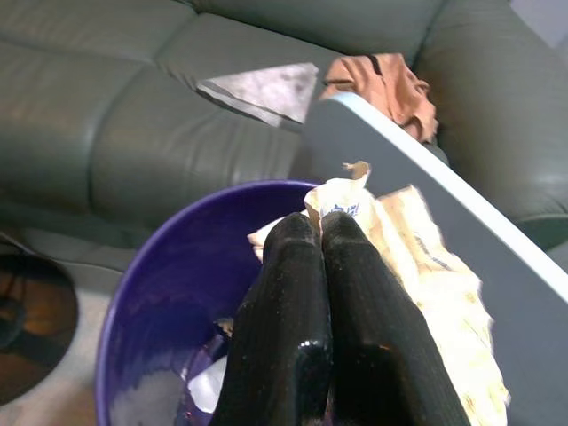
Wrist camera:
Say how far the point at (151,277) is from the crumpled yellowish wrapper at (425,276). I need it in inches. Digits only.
8.4
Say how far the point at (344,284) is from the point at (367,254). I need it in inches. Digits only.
0.4
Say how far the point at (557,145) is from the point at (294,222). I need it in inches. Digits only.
22.8
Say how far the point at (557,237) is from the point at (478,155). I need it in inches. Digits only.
6.4
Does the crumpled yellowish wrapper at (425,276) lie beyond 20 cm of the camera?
Nope.
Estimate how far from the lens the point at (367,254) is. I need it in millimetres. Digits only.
71
